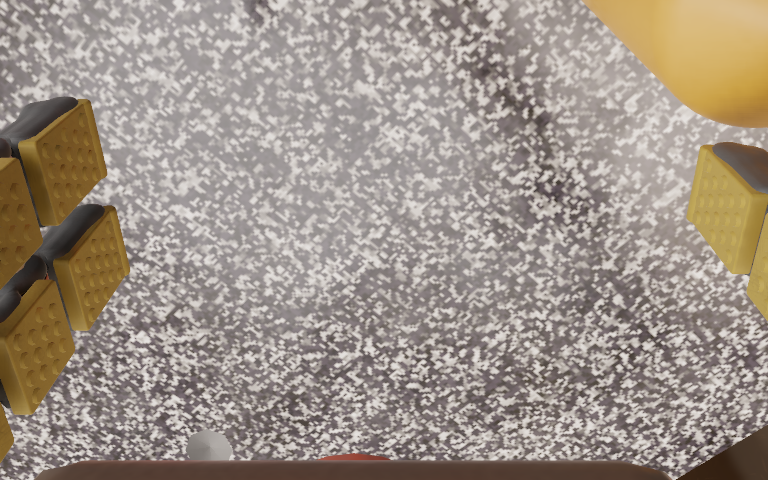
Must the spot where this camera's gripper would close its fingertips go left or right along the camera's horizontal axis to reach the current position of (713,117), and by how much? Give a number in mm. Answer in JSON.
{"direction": "right", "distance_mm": 70}

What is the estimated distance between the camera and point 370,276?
0.322 m

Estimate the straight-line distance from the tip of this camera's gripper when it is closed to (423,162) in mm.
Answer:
128

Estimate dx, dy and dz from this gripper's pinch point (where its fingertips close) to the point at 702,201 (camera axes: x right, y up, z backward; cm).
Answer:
(6.6, -0.5, 0.9)

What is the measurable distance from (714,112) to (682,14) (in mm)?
24

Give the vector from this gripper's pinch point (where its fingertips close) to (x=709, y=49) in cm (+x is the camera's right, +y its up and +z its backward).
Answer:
(6.2, 2.5, 2.1)

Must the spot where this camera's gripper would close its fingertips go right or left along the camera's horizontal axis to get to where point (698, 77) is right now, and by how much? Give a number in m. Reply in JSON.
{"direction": "right", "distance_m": 0.063}

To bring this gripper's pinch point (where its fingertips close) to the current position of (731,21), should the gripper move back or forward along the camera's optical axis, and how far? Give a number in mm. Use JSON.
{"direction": "back", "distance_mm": 27}

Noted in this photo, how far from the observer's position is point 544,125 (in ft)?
0.937

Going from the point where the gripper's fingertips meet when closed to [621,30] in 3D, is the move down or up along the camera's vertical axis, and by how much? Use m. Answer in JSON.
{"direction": "up", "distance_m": 0.041}

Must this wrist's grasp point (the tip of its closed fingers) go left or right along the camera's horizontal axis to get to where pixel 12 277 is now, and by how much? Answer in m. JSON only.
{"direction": "left", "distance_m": 0.076}

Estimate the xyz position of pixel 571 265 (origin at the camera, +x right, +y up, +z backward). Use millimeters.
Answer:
(81, -11, -317)

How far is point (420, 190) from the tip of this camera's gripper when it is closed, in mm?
133

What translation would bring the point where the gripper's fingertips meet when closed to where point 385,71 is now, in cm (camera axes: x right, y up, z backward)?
(-0.3, 5.1, -10.8)

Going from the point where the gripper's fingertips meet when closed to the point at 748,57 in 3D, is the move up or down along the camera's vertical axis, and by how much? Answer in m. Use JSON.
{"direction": "up", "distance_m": 0.022}

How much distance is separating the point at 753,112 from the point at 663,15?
0.028m

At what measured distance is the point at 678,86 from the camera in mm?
160

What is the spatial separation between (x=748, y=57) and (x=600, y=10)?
0.074 meters

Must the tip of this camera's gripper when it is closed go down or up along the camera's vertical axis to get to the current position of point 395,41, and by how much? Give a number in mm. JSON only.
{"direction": "up", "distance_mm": 60}

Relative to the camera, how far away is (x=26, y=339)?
0.134 meters
